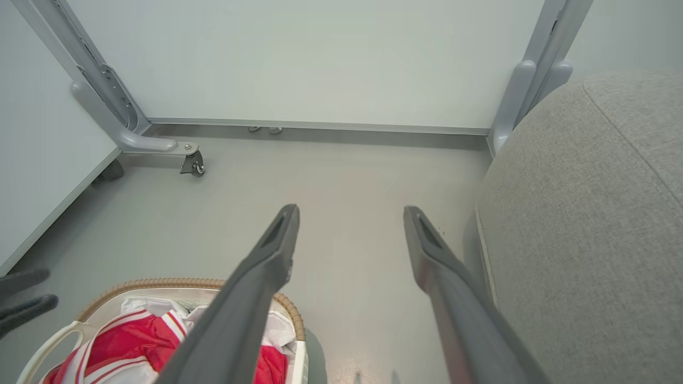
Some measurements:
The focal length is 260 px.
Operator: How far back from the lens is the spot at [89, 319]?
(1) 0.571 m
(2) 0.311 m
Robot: (2) 0.311 m
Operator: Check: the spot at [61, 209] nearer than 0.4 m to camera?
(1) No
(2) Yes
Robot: (1) No
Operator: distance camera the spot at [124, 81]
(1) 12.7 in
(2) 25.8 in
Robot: (2) 25.8 in
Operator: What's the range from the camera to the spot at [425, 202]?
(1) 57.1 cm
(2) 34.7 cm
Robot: (1) 57.1 cm
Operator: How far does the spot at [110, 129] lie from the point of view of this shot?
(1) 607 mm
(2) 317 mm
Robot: (1) 607 mm
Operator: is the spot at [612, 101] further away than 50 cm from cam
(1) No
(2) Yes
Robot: (1) No
